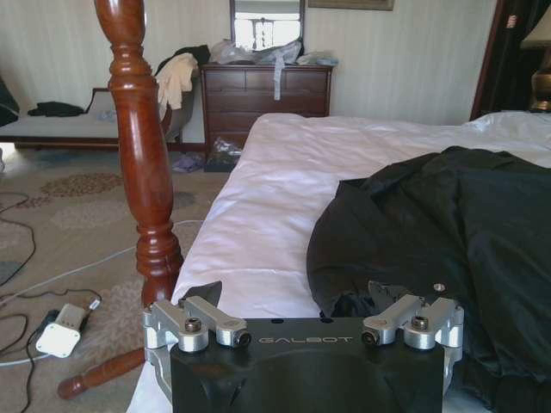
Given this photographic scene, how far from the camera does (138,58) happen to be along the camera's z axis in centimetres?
61.1

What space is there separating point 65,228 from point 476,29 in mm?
3934

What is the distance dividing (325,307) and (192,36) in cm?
363.5

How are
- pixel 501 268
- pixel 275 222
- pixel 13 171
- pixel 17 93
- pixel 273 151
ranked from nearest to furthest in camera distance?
pixel 501 268 < pixel 275 222 < pixel 273 151 < pixel 13 171 < pixel 17 93

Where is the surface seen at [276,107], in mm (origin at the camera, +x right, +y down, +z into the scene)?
(-4, -937, 3095)

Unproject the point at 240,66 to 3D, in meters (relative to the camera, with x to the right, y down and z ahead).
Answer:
(-0.324, -1.273, 2.989)

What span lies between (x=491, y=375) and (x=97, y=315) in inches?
51.55

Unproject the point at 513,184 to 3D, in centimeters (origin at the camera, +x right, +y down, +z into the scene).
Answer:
(31.2, -3.4, 44.5)

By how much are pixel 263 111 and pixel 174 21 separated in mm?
1297

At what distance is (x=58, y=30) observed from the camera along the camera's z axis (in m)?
3.318

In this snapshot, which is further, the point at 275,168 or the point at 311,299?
the point at 275,168

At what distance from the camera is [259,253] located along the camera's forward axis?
43.8 cm

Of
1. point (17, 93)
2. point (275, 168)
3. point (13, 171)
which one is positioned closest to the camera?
point (275, 168)

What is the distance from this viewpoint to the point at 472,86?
11.511 feet

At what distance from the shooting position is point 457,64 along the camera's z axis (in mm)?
3428

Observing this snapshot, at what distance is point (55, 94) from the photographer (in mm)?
3545

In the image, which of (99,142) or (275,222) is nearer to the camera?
(275,222)

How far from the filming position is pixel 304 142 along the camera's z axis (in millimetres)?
1147

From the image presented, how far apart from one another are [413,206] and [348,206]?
94mm

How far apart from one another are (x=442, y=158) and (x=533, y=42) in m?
2.364

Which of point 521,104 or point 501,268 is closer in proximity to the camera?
point 501,268

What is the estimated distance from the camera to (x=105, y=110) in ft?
11.101

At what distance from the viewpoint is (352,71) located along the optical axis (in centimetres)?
346.7
